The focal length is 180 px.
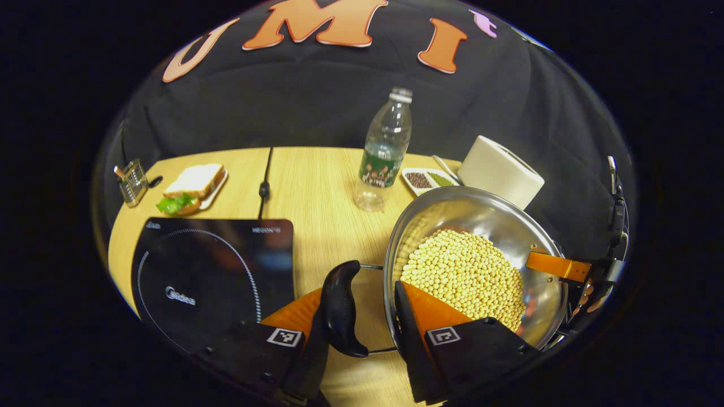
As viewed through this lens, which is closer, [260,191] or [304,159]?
[260,191]

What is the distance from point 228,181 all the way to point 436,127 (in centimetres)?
63.2

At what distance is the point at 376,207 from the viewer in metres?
0.258

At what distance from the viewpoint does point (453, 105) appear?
476mm

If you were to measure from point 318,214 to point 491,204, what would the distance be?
0.814ft

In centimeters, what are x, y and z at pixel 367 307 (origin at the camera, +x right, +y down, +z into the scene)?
(0.6, 12.6, 16.8)

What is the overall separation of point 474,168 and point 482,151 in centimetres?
5.7

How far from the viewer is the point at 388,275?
0.110 meters

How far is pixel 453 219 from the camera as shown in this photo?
21.0cm

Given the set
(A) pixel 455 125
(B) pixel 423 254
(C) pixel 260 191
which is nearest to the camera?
(B) pixel 423 254

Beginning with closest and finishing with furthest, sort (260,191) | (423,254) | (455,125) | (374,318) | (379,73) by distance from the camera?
(374,318), (423,254), (260,191), (379,73), (455,125)

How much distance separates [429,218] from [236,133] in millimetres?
542

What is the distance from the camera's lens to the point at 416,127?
522mm

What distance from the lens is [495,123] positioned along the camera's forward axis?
537 millimetres

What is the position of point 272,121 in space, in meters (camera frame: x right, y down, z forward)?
(-0.247, -0.262, 0.404)

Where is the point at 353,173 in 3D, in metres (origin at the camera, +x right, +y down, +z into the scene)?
(-0.019, -0.077, 0.383)

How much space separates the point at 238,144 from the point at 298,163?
0.822ft

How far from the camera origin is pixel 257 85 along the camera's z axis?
30.6cm

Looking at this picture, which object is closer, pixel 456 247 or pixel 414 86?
pixel 456 247

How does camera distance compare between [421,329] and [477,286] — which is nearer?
[421,329]

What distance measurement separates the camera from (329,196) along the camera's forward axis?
303 mm

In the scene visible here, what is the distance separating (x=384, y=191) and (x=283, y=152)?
312 mm

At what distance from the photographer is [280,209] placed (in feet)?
0.839
